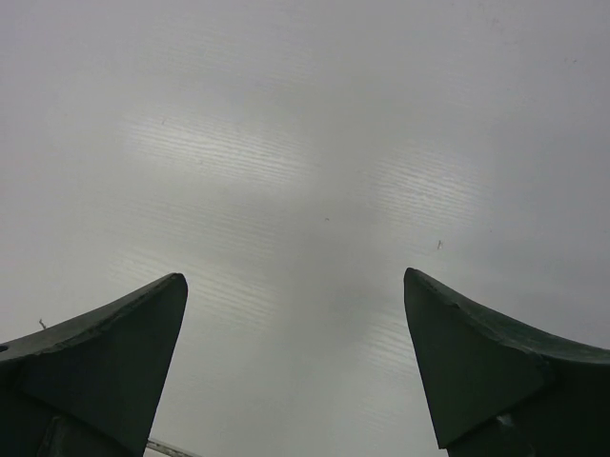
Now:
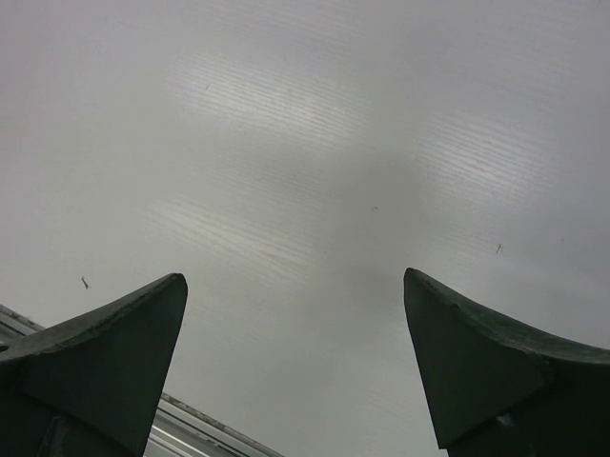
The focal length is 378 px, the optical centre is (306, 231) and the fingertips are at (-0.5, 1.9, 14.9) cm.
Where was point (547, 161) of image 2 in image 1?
[469, 165]
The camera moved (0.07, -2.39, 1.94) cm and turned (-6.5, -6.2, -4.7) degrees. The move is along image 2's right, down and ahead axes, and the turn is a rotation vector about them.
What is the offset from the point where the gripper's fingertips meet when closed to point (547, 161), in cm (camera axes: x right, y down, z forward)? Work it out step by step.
Same point in image 1: (469, 165)
Lens distortion: small
Corrected for the turn = (469, 165) rotated by (6.5, 6.2, 4.7) degrees = (532, 131)
Disparity in y = 131 - 161 = -30 px
Pixels from centre = 131 - 231 = -100 px
Depth = (focal length * move down - pixels from centre * move ahead) / disparity = (378 * (-2.39) - (-100) * 1.94) / (-30) = (-903.42 - (-194)) / (-30) = -709.42 / (-30) = 23.6 cm
Right of the camera: about 15.2 cm
Down from the camera: about -4.4 cm
Offset = (right, down, depth) - fingertips = (15.2, -4.4, 23.6) - (-0.5, 1.9, 14.9) = (15.7, -6.3, 8.7) cm
Is that point where the fingertips would close? no
